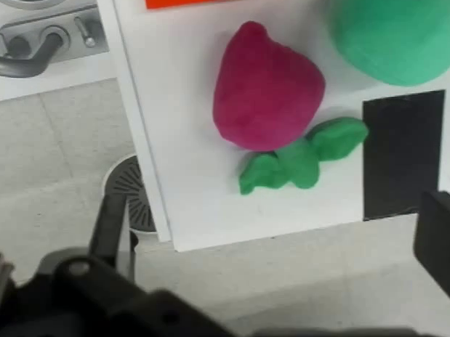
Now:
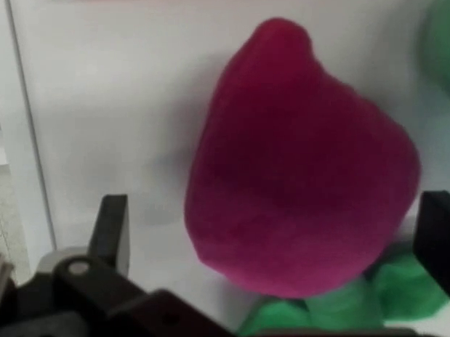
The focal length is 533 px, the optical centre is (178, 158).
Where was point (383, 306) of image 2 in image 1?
[318, 154]
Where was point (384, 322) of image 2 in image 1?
[319, 163]
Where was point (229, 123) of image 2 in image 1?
[231, 72]
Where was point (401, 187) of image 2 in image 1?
[316, 93]
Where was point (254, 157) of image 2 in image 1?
[244, 87]
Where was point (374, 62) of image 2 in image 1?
[306, 29]
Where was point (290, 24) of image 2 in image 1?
[256, 24]
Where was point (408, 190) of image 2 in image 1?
[319, 95]
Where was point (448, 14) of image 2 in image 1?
[330, 12]
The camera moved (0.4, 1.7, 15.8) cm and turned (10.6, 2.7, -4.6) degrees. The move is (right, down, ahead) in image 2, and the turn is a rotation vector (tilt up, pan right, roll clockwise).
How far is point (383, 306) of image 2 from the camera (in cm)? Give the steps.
In image 1: (318, 154)
Lens distortion: small
Without the rotation = (318, 154) rotated by (-10.6, -2.7, 4.6) degrees = (290, 263)
Shift in x = 290 − 383 = -93 px
Pixels from centre = 290 − 178 = 112 px
Depth = (focal length × move right − pixels from centre × move ahead) / shift = (533 × 0.4 − 112 × 15.8) / (-93) = (213.2 − 1769.6) / (-93) = -1556.4 / (-93) = 16.7 cm
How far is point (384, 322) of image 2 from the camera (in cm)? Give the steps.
In image 1: (319, 163)
Lens distortion: small
Without the rotation = (319, 163) rotated by (-10.6, -2.7, 4.6) degrees = (290, 273)
Shift in x = 290 − 384 = -94 px
Pixels from centre = 290 − 178 = 112 px
Depth = (focal length × move right − pixels from centre × move ahead) / shift = (533 × 0.4 − 112 × 15.8) / (-94) = (213.2 − 1769.6) / (-94) = -1556.4 / (-94) = 16.6 cm
